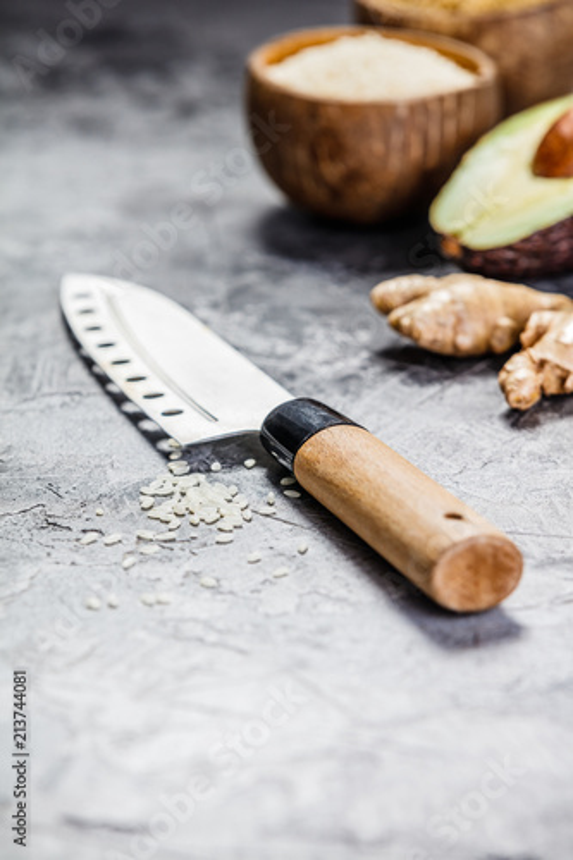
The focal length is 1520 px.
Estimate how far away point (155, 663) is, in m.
0.483
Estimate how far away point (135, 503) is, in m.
0.551
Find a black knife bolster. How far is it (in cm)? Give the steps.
Position in the image: (296, 427)
Opposite edges: (264, 444), (329, 408)
Size in pixels = sqrt((329 - 264)**2 + (444 - 408)**2) = 74 px
Real size ~ 2.7 cm
Depth = focal length * real size / size in pixels = 1520 * 2.7 / 74 = 55.5 cm
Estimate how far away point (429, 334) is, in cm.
62.8
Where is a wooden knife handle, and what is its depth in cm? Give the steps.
Position in the image: (396, 506)
Opposite edges: (272, 413), (506, 595)
Size in pixels = sqrt((506 - 272)**2 + (595 - 413)**2) = 296 px
Real size ~ 9.7 cm
Depth = focal length * real size / size in pixels = 1520 * 9.7 / 296 = 49.8 cm
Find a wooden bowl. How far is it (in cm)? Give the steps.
Position in the image: (365, 133)
Opposite edges: (253, 138), (498, 119)
Size in pixels = sqrt((498 - 253)**2 + (138 - 119)**2) = 246 px
Real size ~ 11.9 cm
Depth = focal length * real size / size in pixels = 1520 * 11.9 / 246 = 73.5 cm
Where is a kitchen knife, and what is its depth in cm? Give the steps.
Position in the image: (293, 437)
Opposite edges: (62, 286), (513, 585)
Size in pixels = sqrt((513 - 62)**2 + (585 - 286)**2) = 541 px
Real size ~ 19.2 cm
Depth = focal length * real size / size in pixels = 1520 * 19.2 / 541 = 53.9 cm
